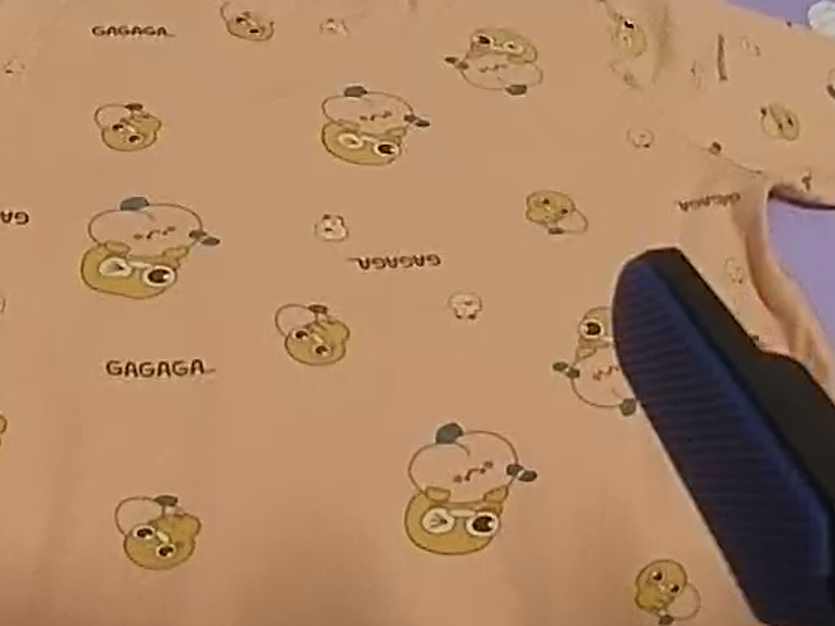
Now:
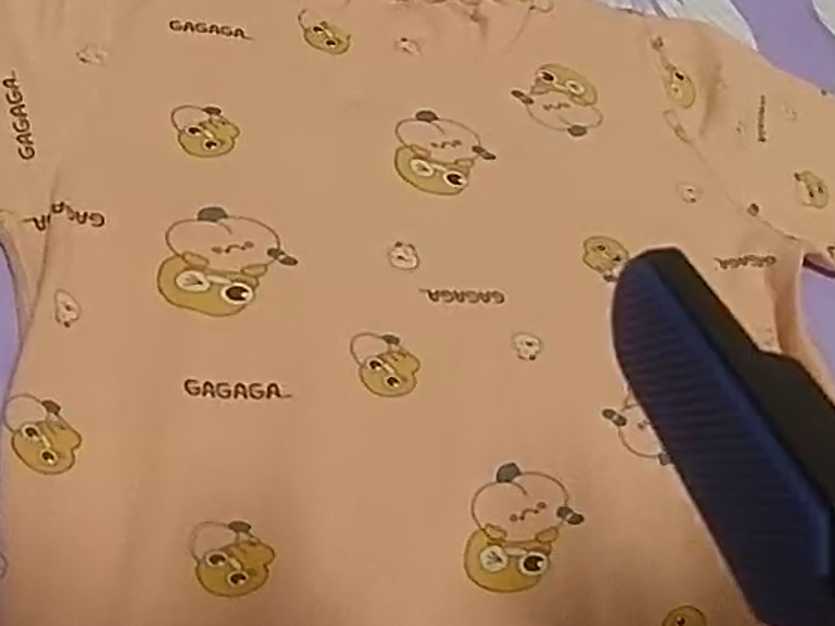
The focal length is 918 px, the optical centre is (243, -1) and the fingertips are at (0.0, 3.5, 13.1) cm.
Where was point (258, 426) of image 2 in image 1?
[181, 401]
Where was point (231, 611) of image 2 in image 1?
[160, 583]
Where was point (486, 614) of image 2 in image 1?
[434, 578]
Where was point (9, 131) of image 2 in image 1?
out of view
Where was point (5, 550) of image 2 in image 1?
out of view
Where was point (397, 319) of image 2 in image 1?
[325, 289]
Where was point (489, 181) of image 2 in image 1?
[422, 147]
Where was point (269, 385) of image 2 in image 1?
[192, 361]
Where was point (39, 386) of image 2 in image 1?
out of view
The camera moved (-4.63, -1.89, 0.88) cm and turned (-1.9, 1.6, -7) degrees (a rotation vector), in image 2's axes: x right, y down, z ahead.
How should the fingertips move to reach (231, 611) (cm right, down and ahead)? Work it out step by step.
In image 1: (160, 583)
Lens distortion: too large to triangulate
Depth by eye ≈ 21.8 cm
Right of the camera ≈ -0.3 cm
Down from the camera ≈ 17.4 cm
From the fingertips = (right, down, depth) − fingertips = (-0.3, 17.4, 21.8) − (0.0, 3.5, 13.1) = (-0.3, 13.9, 8.7) cm
Between the fingers? no
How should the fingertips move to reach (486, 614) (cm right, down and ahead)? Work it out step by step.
In image 1: (434, 578)
Lens distortion: too large to triangulate
Depth by eye ≈ 23.2 cm
Right of the camera ≈ 7.6 cm
Down from the camera ≈ 19.2 cm
From the fingertips = (right, down, depth) − fingertips = (7.6, 19.2, 23.2) − (0.0, 3.5, 13.1) = (7.6, 15.7, 10.1) cm
Between the fingers? no
